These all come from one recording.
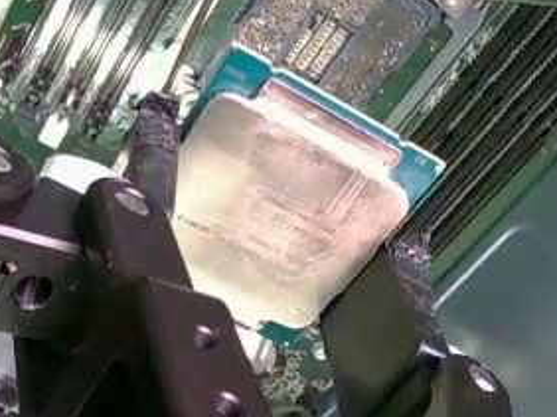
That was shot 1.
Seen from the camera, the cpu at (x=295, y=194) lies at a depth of 14.2cm.
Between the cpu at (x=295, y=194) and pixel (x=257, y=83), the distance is 2.1cm.
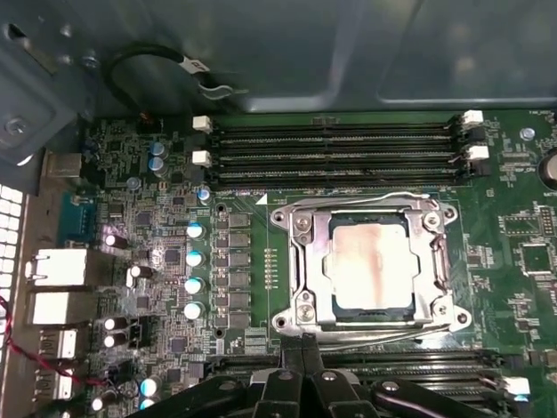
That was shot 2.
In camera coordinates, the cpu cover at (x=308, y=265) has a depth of 18.3cm.
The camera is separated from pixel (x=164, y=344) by 18.0cm.
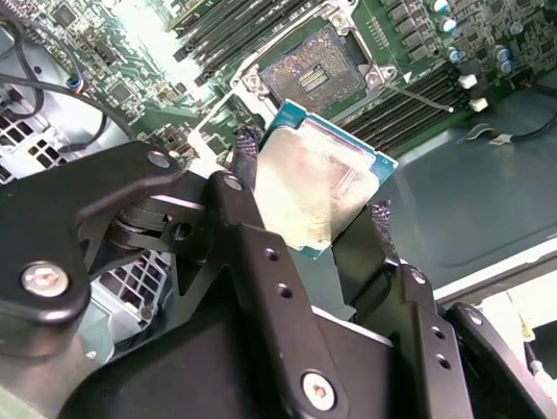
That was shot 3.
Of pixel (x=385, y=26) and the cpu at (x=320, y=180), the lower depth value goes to the cpu at (x=320, y=180).
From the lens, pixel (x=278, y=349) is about 6.6cm away.
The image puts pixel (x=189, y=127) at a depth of 31.9cm.
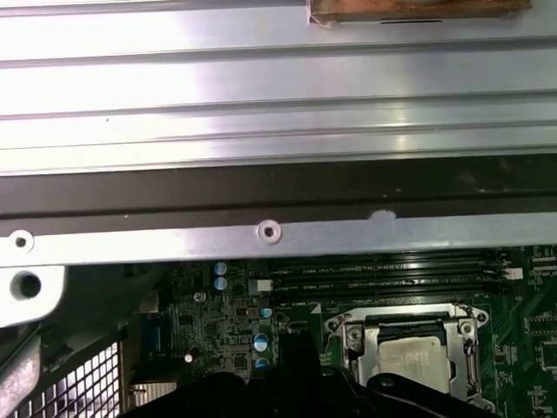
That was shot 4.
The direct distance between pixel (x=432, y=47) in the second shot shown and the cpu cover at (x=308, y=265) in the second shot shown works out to 11.8cm.
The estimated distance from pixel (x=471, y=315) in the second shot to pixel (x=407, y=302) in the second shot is 3.7cm.
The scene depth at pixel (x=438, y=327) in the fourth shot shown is 21.1cm.
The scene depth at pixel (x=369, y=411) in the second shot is 8.7cm.
